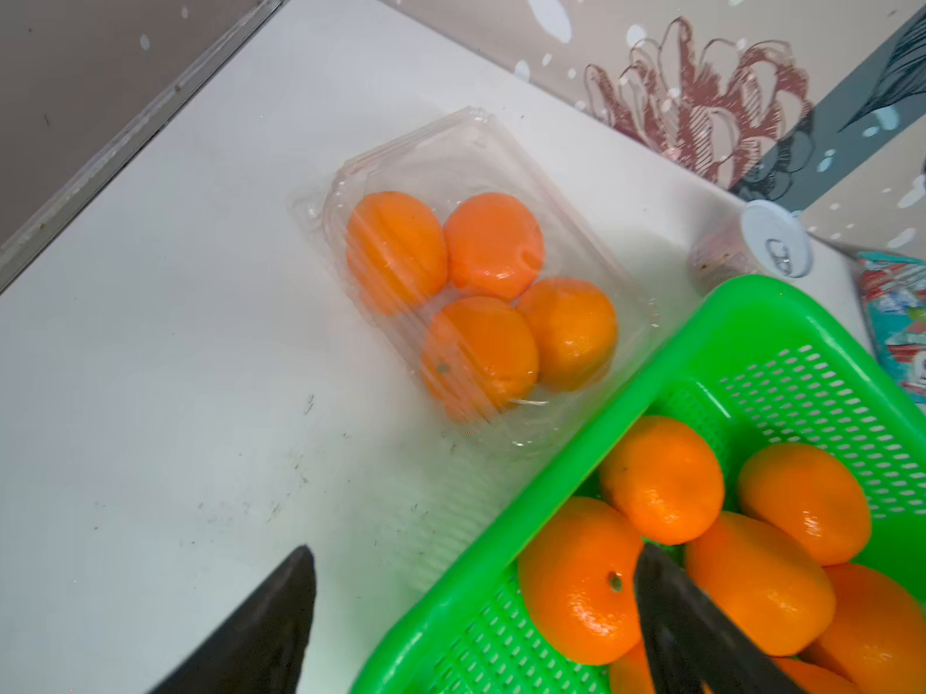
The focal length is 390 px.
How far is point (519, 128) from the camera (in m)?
0.39
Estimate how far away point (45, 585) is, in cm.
19.4
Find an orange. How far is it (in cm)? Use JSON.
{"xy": [577, 562], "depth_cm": 20.2}
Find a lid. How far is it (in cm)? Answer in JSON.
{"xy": [775, 236], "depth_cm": 34.0}
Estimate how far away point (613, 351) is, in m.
0.25
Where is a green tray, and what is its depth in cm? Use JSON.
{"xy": [764, 374], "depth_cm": 29.3}
